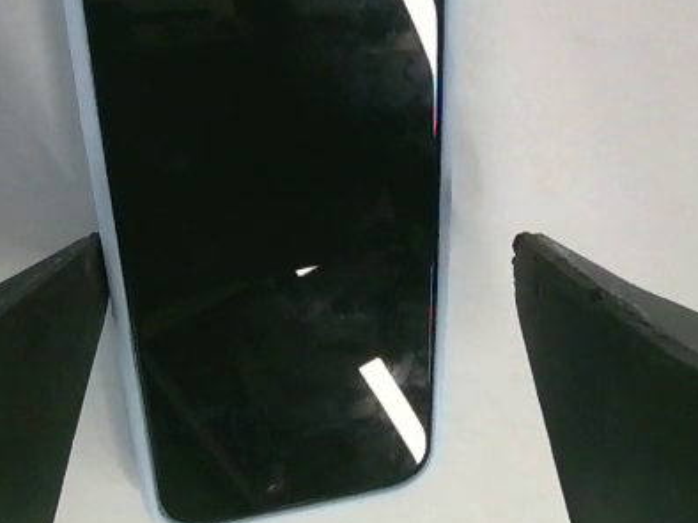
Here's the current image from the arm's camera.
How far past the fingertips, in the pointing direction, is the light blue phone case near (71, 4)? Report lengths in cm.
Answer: I'd say 2.3 centimetres.
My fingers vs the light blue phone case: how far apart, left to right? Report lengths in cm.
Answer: 4.3 centimetres to the left, roughly.
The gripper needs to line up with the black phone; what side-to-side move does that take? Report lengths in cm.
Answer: Estimate: 1.0 centimetres to the left.
